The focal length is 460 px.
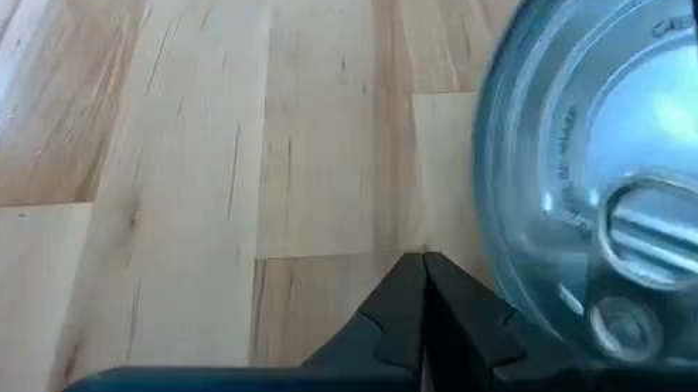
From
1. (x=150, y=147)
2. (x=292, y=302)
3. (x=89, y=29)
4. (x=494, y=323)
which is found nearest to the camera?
(x=494, y=323)

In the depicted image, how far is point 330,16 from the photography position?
5.87 inches

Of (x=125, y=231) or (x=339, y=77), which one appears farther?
(x=339, y=77)

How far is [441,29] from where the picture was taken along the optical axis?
144mm

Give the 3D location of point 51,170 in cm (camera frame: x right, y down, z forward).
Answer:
(-7.8, -0.7, 12.7)

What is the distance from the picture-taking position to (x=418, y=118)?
0.13 metres

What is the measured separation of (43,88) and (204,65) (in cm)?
4.6

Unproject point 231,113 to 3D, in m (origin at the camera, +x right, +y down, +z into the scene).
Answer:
(-0.033, -0.023, 0.134)

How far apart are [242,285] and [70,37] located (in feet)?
0.33

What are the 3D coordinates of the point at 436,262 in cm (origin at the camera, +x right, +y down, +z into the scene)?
(1.9, 1.4, 9.8)

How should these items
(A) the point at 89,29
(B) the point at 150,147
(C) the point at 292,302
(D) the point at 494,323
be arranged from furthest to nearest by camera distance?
(A) the point at 89,29 → (B) the point at 150,147 → (C) the point at 292,302 → (D) the point at 494,323

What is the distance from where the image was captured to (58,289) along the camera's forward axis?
0.11 m

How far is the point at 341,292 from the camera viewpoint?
0.11 m

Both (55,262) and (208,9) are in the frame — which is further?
(208,9)

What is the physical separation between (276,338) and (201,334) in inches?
0.66

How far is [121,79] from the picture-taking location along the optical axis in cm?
14.1

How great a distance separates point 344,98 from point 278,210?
0.130 feet

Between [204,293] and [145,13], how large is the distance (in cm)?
9.8

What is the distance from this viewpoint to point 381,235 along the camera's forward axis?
115 mm

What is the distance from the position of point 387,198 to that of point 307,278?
0.094 feet

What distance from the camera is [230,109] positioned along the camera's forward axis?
134 mm

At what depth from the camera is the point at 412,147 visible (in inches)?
4.92

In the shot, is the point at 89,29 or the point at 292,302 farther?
the point at 89,29
